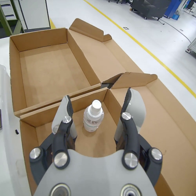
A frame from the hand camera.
Q: What is the distance between the camera and the white cap at <96, 105> in millimetres? Number only.
A: 144
Q: Is point <24, 24> nearer to the camera than point <43, 60>, or the other way round?
A: point <43, 60>
Q: Check the photo: how much farther is point <157, 59> than point <67, 104> in millimetres? Number only.
A: 1447
Q: In the actual world, point <67, 104> is how far from the white cap at <96, 105> in millimetres? Number only.
A: 48
Q: How far away from the viewer does point <52, 2> sit in millimetres? Number only.
A: 2238
Q: Am I right that point <23, 57> is closer to the camera than point <185, 85>, or not?
A: yes
Q: I'd like to know the distance between point <185, 85> and point <24, 24>. [millimetres] Number only.
A: 2725
